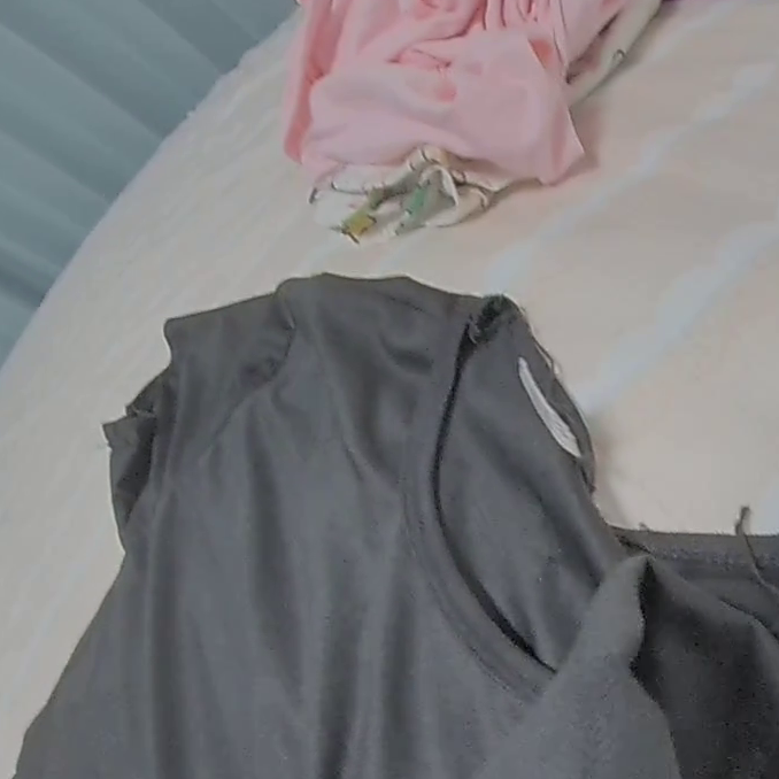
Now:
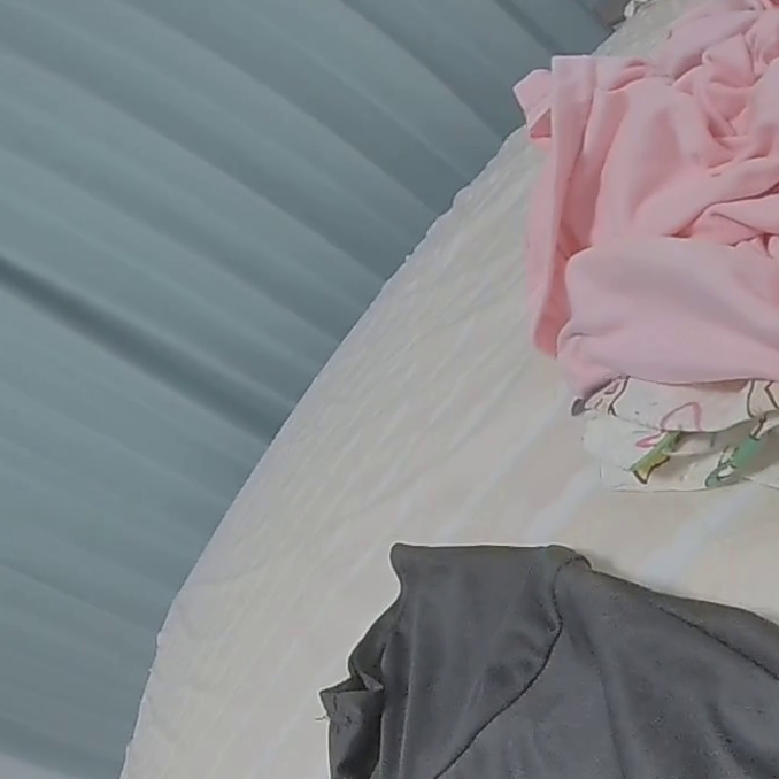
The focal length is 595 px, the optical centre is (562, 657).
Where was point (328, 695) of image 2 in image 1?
[109, 427]
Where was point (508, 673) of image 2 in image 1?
[256, 367]
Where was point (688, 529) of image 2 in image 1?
[381, 260]
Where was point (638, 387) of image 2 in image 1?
[352, 170]
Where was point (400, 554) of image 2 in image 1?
[172, 326]
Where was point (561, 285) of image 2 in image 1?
[305, 104]
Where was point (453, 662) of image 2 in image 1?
[212, 385]
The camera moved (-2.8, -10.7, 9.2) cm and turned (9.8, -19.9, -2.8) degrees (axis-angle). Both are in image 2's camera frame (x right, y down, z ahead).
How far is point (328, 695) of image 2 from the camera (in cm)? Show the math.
Same point in image 1: (109, 427)
Lens distortion: too large to triangulate
Estimated depth: about 29.2 cm
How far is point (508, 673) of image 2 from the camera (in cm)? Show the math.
Same point in image 1: (256, 367)
Lens distortion: too large to triangulate
Estimated depth: about 23.5 cm
